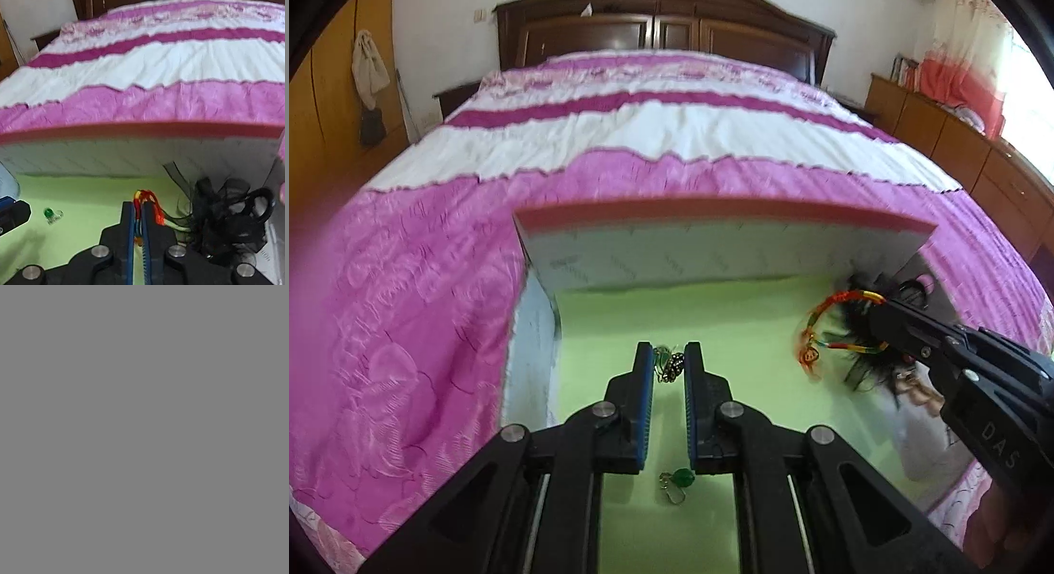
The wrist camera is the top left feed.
Input: what's the gap in depth from point [234, 132] to point [4, 50]
Output: 1676 millimeters
Input: the depth at the green bead earring @ [50, 214]?
Output: 198 millimeters
Input: Is point [161, 112] less than 100 millimeters out from the lens?
Output: no
